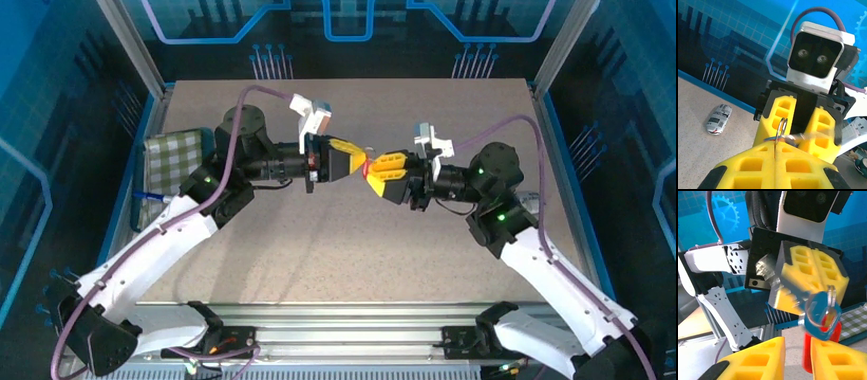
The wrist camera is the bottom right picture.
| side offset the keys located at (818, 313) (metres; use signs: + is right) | +0.01 |
